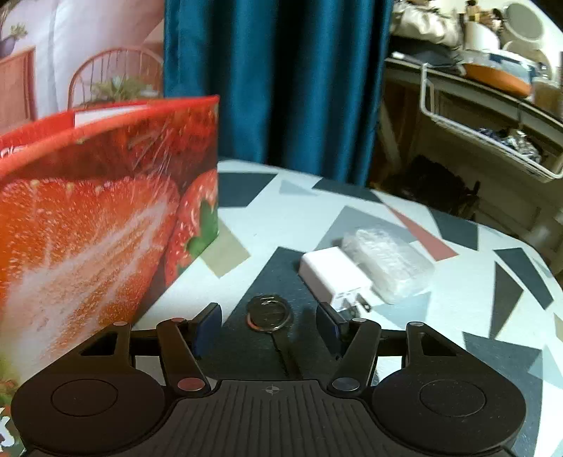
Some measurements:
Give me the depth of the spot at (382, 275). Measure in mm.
It's 199 mm away.
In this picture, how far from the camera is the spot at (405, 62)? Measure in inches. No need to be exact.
About 16 in.
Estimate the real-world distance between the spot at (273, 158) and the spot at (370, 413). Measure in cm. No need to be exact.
They're about 50 cm apart.
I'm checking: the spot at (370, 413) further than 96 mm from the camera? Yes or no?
no
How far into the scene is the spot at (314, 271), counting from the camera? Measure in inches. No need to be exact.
It's roughly 8 in from the lens.
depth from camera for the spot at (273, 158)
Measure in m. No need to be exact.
About 0.50 m from the camera.
